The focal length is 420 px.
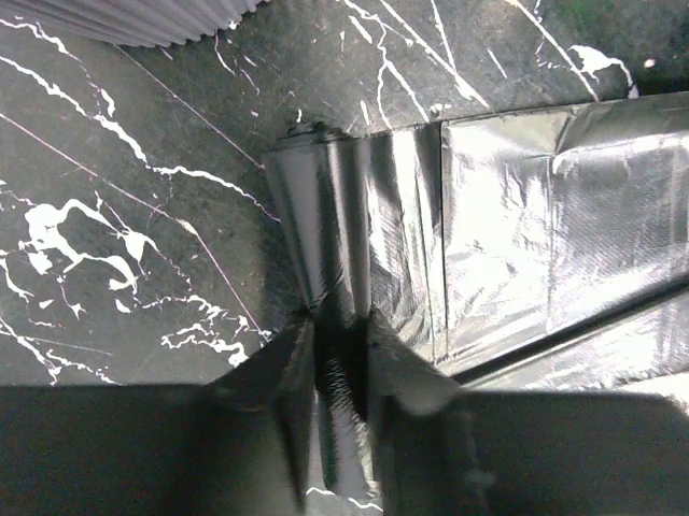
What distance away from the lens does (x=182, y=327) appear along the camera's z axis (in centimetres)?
15.4

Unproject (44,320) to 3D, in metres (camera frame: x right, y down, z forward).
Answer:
(-0.110, 0.021, 0.151)

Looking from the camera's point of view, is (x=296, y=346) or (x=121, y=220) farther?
(x=121, y=220)

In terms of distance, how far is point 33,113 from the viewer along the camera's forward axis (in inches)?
5.18

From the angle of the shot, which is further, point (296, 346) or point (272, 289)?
point (272, 289)

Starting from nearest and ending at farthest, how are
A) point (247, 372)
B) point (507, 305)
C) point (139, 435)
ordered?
point (139, 435) → point (247, 372) → point (507, 305)

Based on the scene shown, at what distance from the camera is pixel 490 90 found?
13.5 cm

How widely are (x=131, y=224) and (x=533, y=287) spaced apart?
5.74 inches

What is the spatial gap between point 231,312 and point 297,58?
0.292 ft

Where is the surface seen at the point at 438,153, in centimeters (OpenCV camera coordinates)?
(3.1, -3.6, 14.0)

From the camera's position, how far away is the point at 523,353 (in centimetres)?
16.5

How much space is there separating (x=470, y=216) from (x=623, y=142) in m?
0.06

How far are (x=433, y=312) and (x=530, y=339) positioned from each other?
42mm

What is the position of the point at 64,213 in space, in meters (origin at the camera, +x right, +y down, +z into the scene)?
(-0.095, -0.016, 0.141)

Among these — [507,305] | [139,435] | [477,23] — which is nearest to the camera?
[139,435]

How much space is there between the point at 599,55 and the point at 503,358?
0.365 feet

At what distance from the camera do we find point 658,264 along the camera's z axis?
15.7cm

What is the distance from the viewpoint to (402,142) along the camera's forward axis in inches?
5.43

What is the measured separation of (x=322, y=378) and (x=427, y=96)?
95 mm

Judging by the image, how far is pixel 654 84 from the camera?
137mm

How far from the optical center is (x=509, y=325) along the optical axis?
16.1 cm

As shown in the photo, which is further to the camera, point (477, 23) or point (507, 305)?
point (507, 305)

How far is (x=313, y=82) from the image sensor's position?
0.13 m
